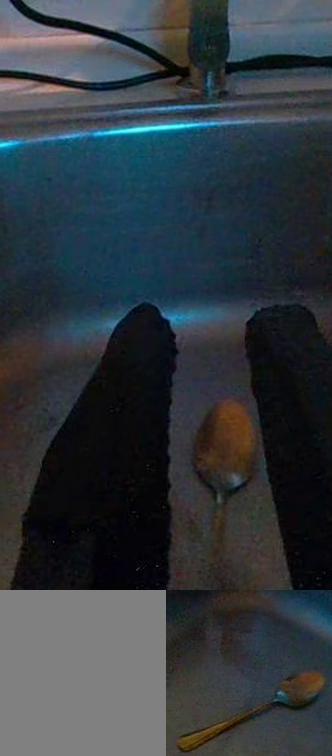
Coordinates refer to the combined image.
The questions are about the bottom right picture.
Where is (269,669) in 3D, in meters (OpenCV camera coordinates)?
(0.024, -0.005, 0.418)

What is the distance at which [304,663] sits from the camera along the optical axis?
1.395 feet

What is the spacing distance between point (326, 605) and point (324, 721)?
157 millimetres

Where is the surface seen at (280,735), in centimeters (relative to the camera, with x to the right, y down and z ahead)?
(3.3, 6.7, 36.5)

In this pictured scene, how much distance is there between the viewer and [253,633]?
454mm

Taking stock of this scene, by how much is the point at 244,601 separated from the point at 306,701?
17.8 centimetres

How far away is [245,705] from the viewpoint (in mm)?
386

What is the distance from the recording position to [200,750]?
348 mm

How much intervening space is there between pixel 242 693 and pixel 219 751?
75 millimetres

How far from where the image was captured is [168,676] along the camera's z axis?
1.311 ft

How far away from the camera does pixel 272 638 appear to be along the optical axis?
450mm

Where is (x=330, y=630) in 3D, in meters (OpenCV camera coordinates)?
(0.109, -0.057, 0.444)

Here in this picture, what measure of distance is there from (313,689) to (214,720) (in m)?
0.122

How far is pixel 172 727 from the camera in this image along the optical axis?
361mm

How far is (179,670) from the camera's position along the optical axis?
406 millimetres

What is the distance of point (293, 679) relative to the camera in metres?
0.402
